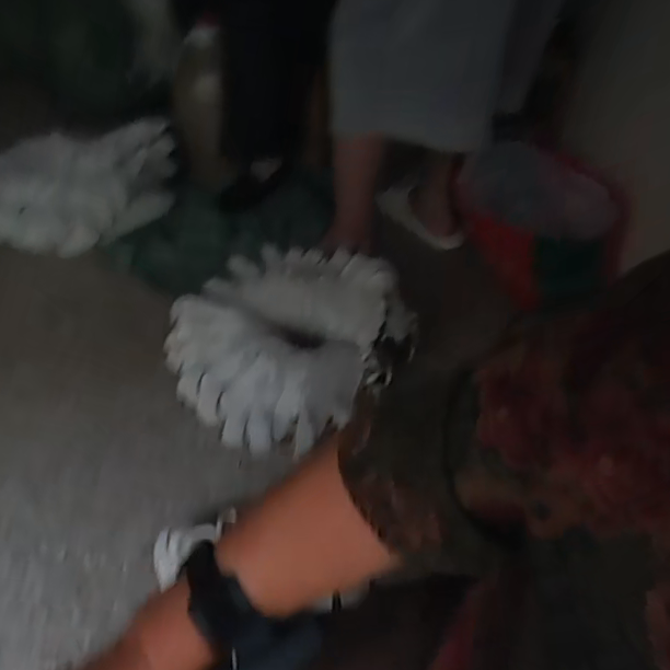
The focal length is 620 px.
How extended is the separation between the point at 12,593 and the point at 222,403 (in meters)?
0.40

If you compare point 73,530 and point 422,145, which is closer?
point 73,530

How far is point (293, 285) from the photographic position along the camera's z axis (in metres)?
1.15

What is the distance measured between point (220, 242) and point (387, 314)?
611 millimetres

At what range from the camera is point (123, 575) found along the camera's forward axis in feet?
2.77

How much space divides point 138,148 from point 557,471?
4.338 feet

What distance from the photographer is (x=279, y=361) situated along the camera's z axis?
3.362 ft

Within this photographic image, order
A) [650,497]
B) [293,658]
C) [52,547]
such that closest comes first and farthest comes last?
[650,497], [293,658], [52,547]

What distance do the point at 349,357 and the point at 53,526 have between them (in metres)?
0.53

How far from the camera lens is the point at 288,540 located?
372mm

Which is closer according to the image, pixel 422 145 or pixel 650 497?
pixel 650 497

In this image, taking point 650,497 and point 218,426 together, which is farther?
point 218,426

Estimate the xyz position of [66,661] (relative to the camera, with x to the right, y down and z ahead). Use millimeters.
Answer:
(-361, 438, 826)

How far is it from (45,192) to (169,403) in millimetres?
671

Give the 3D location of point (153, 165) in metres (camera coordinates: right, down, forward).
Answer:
(-0.419, -0.391, 1.424)

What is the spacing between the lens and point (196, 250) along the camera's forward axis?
1278 mm

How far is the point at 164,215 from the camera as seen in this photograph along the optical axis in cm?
159.9

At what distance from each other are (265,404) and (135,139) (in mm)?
706

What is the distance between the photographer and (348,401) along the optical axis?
990 millimetres

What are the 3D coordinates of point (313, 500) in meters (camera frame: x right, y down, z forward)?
(-0.013, 0.099, 0.369)

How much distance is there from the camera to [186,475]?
1.00 metres

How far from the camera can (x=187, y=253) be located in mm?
1260

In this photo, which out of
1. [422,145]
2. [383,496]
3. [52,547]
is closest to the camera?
[383,496]
